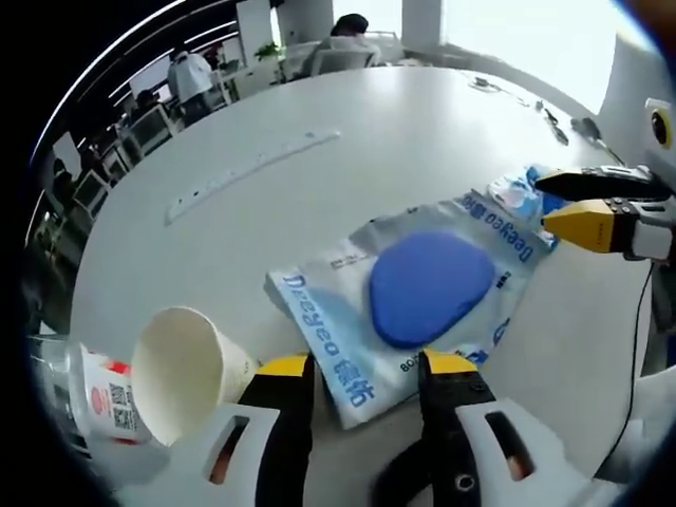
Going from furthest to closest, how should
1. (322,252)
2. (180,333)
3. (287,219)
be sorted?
1. (287,219)
2. (322,252)
3. (180,333)

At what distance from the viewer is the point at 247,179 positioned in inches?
10.28

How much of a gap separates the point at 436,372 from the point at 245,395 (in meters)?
0.081

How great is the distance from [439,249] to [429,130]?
0.258 m

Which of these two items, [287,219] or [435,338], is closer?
[435,338]

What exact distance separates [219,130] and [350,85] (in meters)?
0.388

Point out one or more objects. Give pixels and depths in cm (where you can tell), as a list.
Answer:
- white paper cup (185, 369)
- white round table (318, 190): 23.5 cm

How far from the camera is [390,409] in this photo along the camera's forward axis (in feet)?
0.400

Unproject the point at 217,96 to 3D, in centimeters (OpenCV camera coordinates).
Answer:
(-160.0, -183.6, 161.2)

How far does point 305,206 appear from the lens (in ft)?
0.729

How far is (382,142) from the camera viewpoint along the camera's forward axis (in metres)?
0.290

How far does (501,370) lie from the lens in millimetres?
127

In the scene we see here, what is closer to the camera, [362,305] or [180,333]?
[180,333]

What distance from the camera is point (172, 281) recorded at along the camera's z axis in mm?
181

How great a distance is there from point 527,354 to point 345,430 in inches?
5.83

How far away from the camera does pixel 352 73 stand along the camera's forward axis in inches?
24.88

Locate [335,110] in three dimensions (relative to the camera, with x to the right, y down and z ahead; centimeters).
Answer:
(-4.9, -30.3, 37.7)

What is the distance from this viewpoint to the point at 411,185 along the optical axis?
0.767ft
